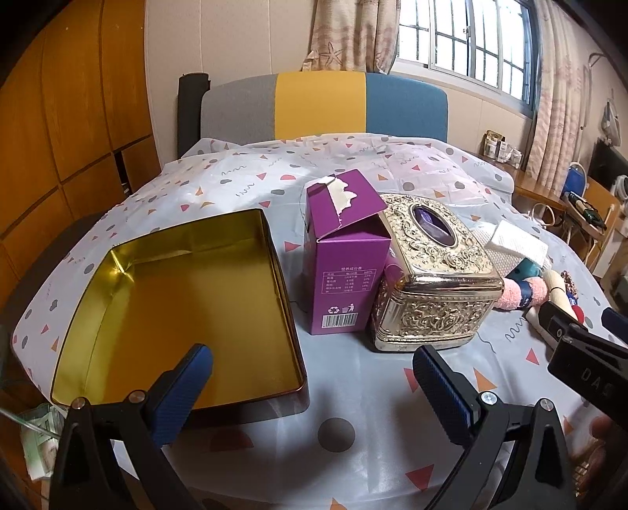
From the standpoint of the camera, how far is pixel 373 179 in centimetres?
59.0

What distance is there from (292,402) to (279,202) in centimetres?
40.6

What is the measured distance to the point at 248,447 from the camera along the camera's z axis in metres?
0.154

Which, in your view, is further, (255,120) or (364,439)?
(255,120)

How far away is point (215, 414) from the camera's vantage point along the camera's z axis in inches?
5.60

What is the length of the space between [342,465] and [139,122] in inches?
66.31

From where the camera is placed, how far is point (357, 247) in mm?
175

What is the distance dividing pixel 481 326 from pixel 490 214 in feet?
1.177

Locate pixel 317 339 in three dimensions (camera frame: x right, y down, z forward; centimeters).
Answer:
(0.6, 6.7, 23.9)

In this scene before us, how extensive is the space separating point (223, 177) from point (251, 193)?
0.120 metres

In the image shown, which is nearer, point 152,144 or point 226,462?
point 226,462

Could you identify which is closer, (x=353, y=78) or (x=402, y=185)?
(x=402, y=185)

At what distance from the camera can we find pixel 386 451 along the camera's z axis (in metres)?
0.150

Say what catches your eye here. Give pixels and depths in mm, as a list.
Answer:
- gold-lined tin [188,298]: 277 mm
- purple carton [345,267]: 186 mm

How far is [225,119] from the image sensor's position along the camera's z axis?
871 millimetres

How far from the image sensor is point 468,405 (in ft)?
0.192

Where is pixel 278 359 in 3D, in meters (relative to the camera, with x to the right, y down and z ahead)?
(-0.031, 0.082, 0.217)

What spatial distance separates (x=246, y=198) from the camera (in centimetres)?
48.2
